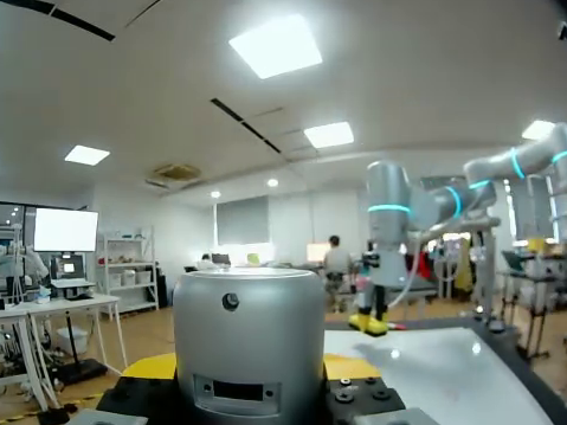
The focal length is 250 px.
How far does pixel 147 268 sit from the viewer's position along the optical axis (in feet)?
14.771

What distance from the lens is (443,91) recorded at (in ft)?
7.183

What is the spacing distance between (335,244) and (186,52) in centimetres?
349.1

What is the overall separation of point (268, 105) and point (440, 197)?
2.442 meters

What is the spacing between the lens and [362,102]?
8.611ft

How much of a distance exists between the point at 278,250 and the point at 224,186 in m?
1.742

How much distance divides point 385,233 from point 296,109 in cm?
258.0

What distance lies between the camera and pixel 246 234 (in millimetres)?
5434

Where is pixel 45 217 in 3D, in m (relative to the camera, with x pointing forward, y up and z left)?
(1.318, 0.050, 1.860)

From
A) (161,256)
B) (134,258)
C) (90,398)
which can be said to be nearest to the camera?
(90,398)

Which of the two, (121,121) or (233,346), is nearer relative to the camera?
(233,346)

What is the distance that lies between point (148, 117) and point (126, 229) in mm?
2817

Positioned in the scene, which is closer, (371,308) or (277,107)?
(371,308)

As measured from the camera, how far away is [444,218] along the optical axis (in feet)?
1.928

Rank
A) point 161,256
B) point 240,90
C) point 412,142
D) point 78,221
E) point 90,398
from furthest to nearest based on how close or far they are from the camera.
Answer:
point 161,256
point 412,142
point 240,90
point 78,221
point 90,398

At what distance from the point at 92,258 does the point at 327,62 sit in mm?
4836

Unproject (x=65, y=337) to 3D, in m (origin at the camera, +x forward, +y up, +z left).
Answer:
(1.585, -1.210, 2.216)

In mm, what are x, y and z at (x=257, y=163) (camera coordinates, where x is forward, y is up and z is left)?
(4356, 861, 444)

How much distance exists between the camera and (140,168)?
3737 mm

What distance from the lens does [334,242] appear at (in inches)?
161.95

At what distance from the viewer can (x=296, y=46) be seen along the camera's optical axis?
169.6cm

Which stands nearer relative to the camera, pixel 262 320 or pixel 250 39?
pixel 262 320

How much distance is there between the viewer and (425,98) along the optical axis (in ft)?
7.859
